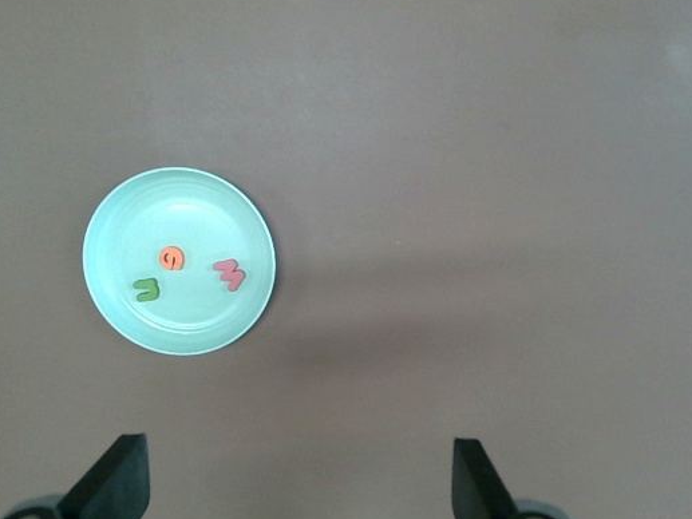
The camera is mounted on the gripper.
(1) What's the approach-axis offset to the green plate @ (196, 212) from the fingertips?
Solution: 396 mm forward.
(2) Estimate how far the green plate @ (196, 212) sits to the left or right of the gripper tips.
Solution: It comes to 137 mm to the left.
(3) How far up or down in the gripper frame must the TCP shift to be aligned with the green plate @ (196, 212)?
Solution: The gripper should go 66 mm up.
